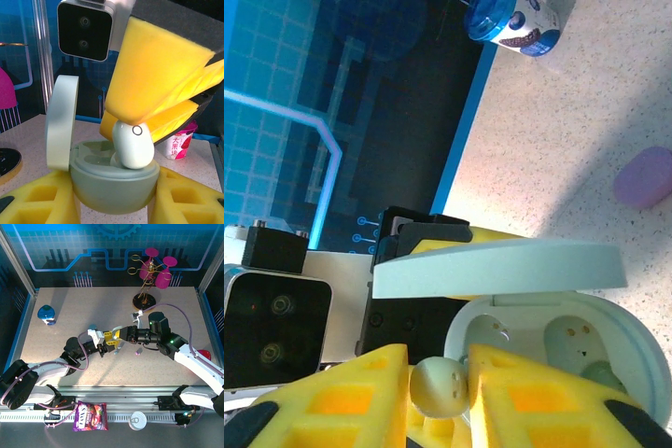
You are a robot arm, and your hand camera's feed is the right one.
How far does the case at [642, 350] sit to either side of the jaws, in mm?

right: 42 mm

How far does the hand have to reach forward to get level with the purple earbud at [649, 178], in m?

0.234 m

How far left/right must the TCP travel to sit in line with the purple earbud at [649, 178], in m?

right: 0.184 m

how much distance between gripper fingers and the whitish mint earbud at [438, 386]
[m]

0.009 m

